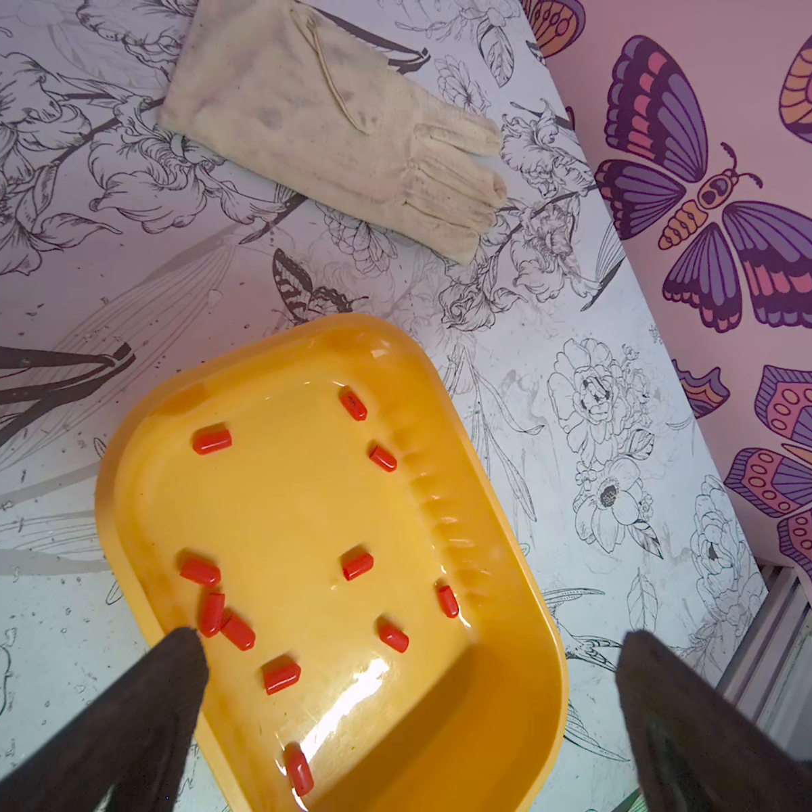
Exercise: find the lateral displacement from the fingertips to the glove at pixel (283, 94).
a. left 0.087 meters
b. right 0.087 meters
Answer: a. left 0.087 meters
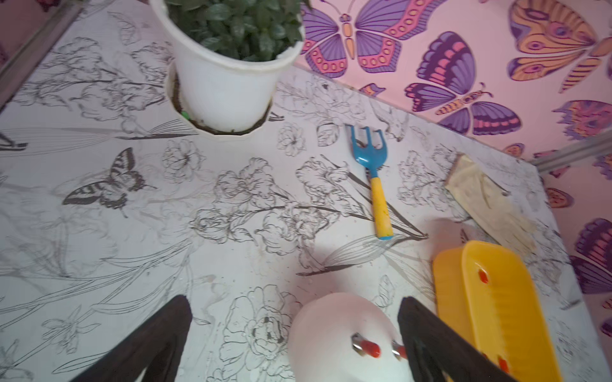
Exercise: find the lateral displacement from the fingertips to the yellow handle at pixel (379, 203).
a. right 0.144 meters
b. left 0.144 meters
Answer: a. right 0.144 meters
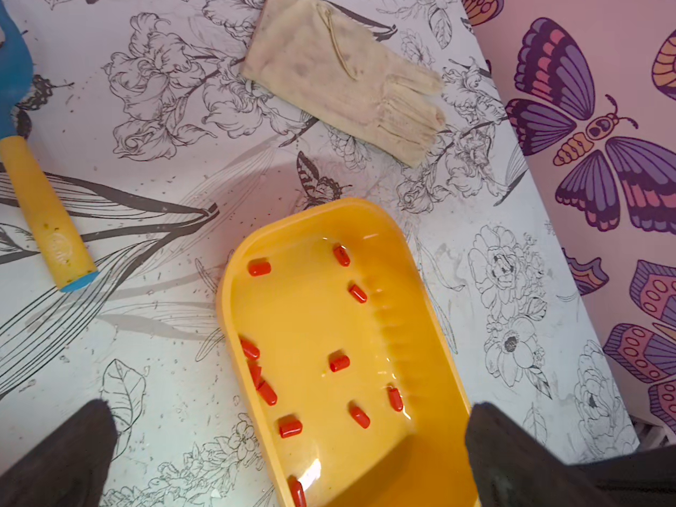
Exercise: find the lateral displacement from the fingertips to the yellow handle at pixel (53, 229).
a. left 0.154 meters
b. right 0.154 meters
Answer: a. left 0.154 meters
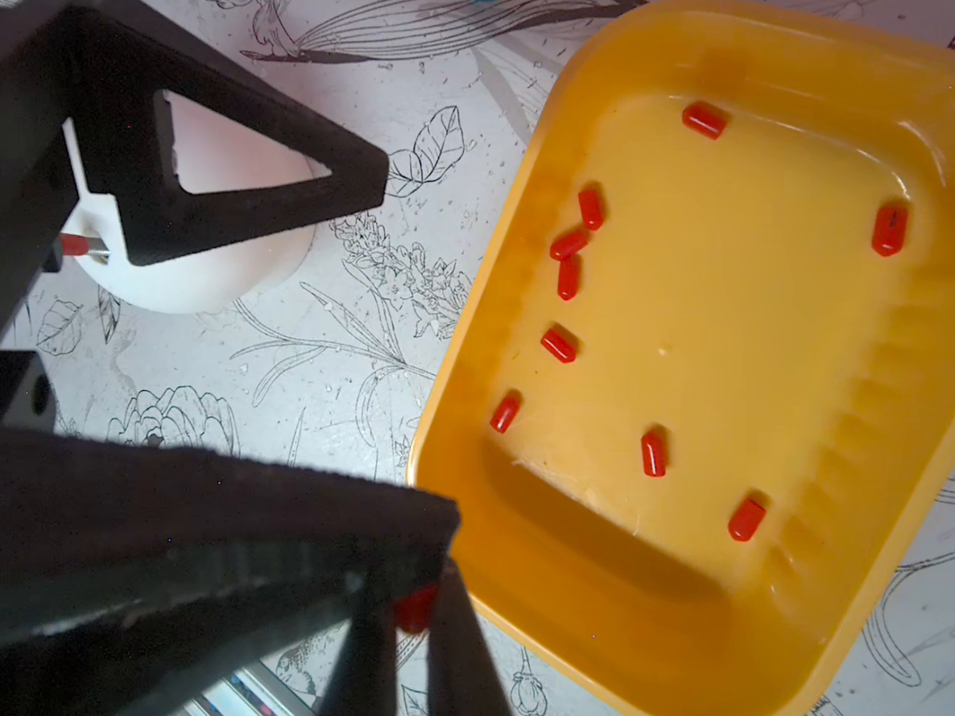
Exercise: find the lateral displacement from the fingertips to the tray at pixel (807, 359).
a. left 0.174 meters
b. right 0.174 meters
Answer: b. right 0.174 meters
